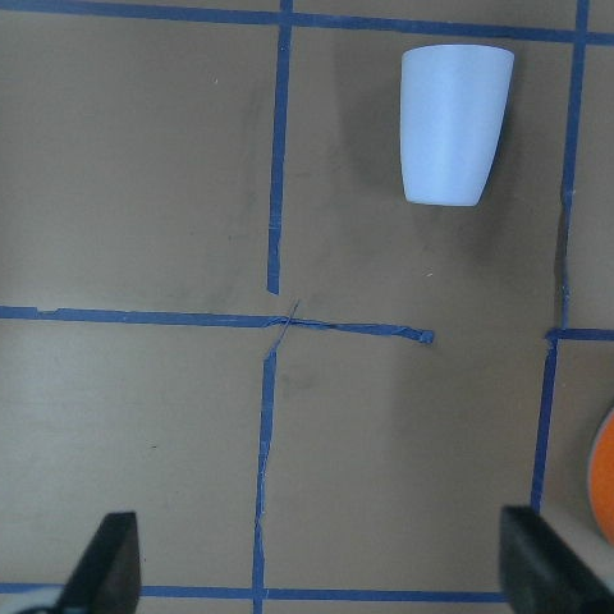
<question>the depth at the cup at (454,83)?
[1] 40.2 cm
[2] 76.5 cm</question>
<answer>1</answer>
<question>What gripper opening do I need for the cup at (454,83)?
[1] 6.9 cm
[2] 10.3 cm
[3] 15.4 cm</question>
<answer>1</answer>
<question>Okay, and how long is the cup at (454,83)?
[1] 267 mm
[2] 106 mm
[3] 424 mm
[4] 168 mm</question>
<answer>2</answer>
